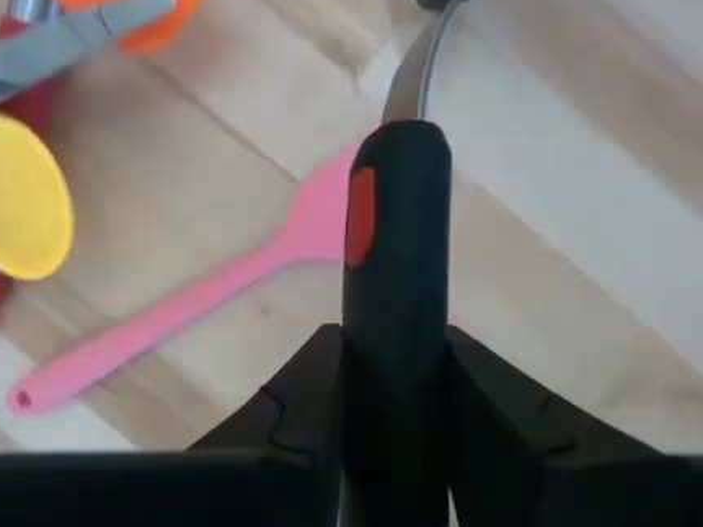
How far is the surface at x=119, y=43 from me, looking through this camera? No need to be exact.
It's roughly 7 inches from the lens.
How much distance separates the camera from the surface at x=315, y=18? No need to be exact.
The depth is 8 inches.
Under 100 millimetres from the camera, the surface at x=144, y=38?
No.
